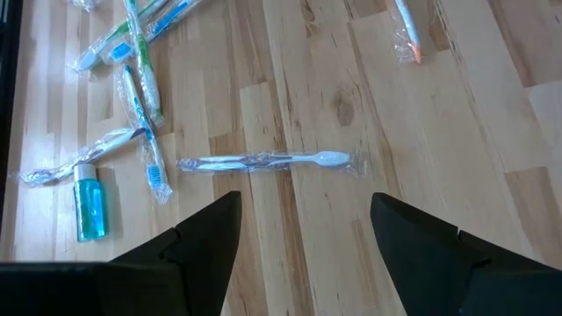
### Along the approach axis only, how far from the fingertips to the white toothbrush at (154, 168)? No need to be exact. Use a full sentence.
For the fingertips to be even with the white toothbrush at (154, 168), the arm must advance 201 mm.

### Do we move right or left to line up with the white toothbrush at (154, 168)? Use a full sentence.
Compared with the jaws, the white toothbrush at (154, 168) is off to the left.

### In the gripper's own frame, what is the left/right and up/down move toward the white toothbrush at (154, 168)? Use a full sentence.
In the gripper frame, pointing the fingers straight at the white toothbrush at (154, 168) calls for a shift of 155 mm to the left and 62 mm down.

